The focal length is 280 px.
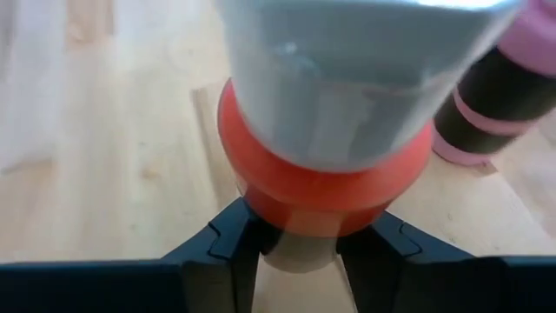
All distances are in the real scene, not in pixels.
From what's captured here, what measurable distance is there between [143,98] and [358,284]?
163 mm

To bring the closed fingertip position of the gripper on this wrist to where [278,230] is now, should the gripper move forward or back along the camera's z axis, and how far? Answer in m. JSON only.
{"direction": "back", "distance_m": 0.037}

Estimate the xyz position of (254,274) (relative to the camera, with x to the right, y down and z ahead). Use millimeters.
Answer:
(-7, 37, 87)

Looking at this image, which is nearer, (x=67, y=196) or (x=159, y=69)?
(x=67, y=196)

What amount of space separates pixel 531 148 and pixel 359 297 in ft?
0.393

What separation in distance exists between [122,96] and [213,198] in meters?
0.099

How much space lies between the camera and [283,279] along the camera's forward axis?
0.122 meters

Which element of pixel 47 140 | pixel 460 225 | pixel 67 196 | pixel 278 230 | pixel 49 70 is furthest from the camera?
pixel 49 70

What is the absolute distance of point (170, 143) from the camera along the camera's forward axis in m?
0.162

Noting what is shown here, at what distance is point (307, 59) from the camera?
38mm

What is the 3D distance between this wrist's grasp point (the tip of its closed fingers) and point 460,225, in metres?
0.073

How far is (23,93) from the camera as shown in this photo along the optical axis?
7.75 inches

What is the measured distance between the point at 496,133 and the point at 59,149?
0.225 meters

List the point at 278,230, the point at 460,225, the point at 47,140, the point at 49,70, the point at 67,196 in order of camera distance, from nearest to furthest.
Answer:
1. the point at 278,230
2. the point at 460,225
3. the point at 67,196
4. the point at 47,140
5. the point at 49,70

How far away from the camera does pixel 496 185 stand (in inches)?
5.06

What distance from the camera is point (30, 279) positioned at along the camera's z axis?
0.035 m

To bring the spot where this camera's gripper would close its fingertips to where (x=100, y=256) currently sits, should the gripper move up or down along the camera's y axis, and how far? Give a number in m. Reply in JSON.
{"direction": "down", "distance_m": 0.032}

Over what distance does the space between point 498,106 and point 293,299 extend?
106 millimetres

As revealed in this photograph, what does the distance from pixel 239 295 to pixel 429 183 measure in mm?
106

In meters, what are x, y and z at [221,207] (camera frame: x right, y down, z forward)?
(-0.027, 0.026, 0.141)

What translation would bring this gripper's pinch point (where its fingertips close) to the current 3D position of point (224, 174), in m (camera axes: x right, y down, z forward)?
(-0.038, -0.008, 0.040)

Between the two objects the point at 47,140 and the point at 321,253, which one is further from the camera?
the point at 47,140

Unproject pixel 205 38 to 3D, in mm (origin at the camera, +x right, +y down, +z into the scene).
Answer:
(-50, -81, 198)

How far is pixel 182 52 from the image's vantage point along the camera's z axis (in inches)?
7.66

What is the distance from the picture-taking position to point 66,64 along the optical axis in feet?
0.671

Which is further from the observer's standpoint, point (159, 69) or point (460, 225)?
point (159, 69)

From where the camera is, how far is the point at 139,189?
0.151m
